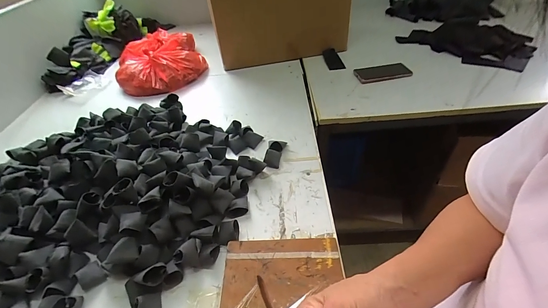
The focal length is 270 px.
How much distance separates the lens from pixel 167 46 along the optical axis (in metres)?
0.95

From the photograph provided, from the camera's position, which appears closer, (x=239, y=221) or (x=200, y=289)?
(x=200, y=289)

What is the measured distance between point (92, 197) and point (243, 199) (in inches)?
10.69

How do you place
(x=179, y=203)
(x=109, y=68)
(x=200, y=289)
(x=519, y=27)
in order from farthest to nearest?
1. (x=519, y=27)
2. (x=109, y=68)
3. (x=179, y=203)
4. (x=200, y=289)

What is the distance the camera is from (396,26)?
107.3 cm

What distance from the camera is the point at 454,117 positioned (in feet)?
2.30

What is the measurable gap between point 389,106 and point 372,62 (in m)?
0.17

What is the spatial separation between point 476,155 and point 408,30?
0.90 meters

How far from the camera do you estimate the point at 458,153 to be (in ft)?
2.71

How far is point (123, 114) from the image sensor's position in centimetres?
71.5

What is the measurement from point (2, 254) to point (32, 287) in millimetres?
79

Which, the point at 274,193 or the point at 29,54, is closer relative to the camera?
the point at 274,193

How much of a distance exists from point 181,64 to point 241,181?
54.5 cm

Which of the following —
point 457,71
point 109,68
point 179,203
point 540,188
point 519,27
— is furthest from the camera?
point 519,27

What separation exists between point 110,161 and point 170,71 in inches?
16.79

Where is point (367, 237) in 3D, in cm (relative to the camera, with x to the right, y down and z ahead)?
(41.4, 37.0, 119.5)

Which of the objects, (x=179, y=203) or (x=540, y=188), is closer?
(x=540, y=188)

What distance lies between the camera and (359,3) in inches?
40.44

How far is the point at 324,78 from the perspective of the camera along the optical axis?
844mm

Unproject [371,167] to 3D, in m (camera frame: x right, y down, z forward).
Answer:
(0.400, 0.055, 1.105)

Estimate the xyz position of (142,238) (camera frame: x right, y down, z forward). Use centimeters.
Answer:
(-21.1, 13.5, 43.5)

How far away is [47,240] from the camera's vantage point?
0.46 meters

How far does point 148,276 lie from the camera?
0.39m
